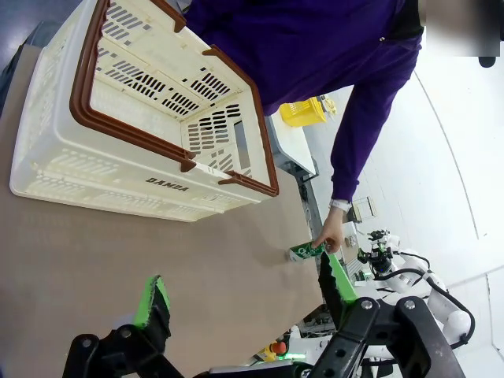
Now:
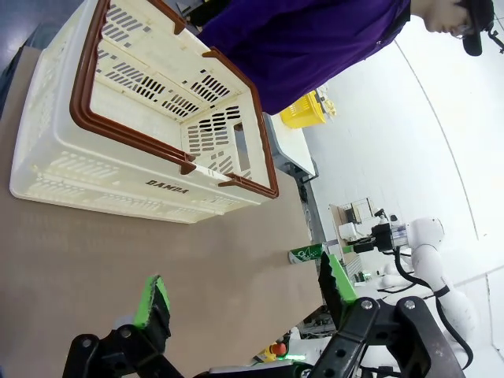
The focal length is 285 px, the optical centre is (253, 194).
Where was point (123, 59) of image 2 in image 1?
[123, 57]
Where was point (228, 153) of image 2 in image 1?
[229, 152]
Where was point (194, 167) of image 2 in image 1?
[194, 164]
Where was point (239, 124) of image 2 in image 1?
[240, 123]
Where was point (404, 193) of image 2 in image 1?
[404, 192]
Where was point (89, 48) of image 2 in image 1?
[89, 45]
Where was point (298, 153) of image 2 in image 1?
[298, 151]
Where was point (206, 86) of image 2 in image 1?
[206, 84]
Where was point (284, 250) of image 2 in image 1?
[284, 248]
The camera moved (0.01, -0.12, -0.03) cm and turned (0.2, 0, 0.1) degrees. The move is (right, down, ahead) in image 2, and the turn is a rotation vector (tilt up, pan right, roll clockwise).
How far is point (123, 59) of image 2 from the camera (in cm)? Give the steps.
In image 1: (123, 57)
Lens distortion: too large to triangulate
Depth ≈ 41.1 cm
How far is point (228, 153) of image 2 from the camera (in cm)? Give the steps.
In image 1: (229, 152)
Lens distortion: small
Corrected for the turn = (229, 152) rotated by (-0.2, 0, -0.1) degrees = (229, 153)
Shift in x = 229 − 228 = 1 px, too small to triangulate
Depth ≈ 56.6 cm
